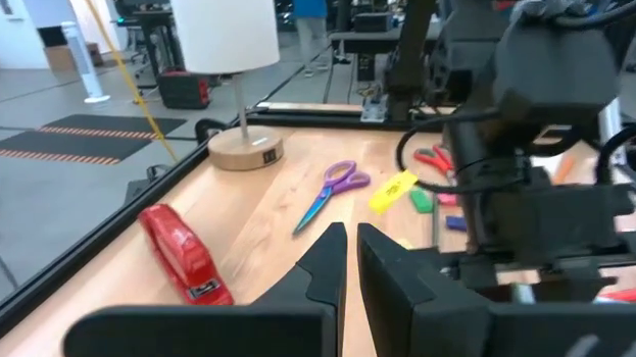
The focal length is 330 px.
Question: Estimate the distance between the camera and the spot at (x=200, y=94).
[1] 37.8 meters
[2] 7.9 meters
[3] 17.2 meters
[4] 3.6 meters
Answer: 4

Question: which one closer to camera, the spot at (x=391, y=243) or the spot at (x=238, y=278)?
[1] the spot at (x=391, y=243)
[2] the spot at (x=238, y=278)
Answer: 1

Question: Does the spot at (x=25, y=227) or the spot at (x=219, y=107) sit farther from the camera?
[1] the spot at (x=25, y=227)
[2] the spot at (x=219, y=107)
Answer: 2

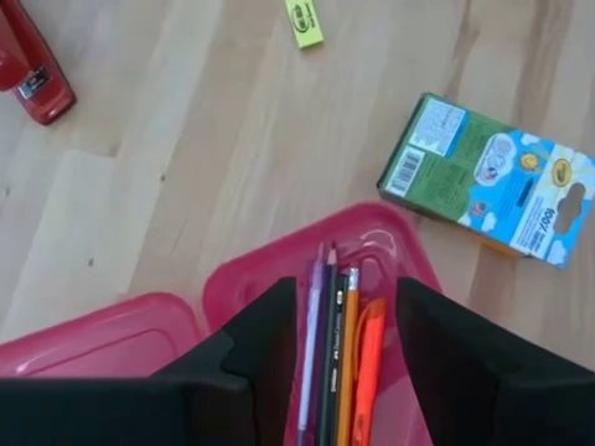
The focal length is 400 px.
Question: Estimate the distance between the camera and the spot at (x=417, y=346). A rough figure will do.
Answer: 0.1 meters

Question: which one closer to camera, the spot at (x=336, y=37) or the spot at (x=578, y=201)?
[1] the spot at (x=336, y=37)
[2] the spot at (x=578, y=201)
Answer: 2

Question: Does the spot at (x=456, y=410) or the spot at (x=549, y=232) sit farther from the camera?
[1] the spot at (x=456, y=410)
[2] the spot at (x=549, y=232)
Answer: 2

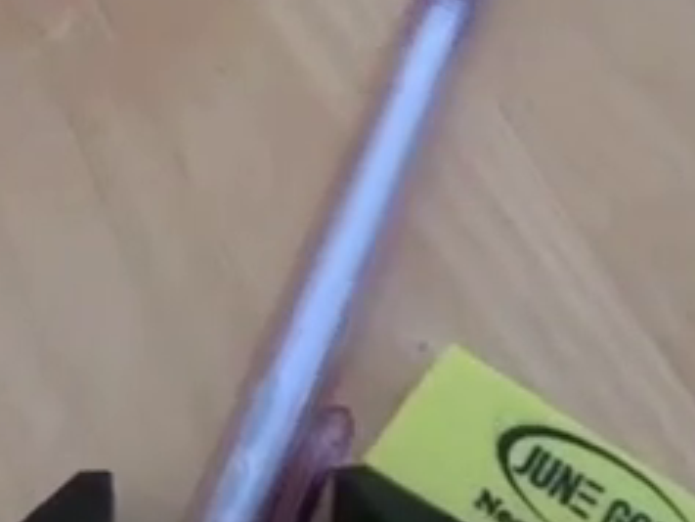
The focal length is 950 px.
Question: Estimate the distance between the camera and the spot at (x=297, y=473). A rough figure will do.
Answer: 0.1 meters

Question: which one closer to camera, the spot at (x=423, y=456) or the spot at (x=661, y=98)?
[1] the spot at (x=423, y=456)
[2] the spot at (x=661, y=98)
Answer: 1

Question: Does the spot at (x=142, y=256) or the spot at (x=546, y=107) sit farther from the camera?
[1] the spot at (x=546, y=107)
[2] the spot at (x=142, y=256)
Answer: 1

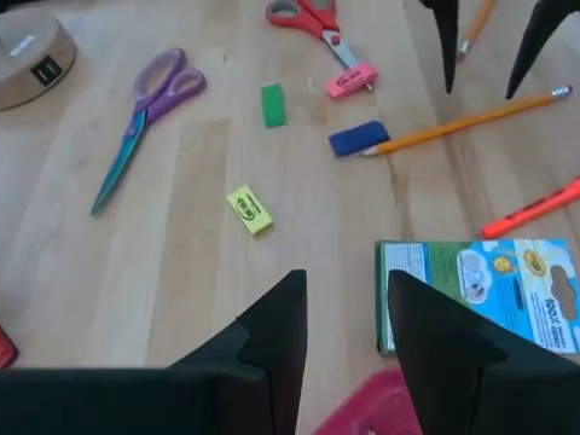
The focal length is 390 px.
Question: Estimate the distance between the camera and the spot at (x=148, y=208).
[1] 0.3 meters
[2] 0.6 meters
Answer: 1

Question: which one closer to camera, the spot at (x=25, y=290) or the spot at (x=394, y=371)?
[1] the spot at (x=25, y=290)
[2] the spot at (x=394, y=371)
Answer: 2

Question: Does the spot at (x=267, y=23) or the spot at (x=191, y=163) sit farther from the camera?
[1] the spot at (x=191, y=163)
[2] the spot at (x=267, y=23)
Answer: 2

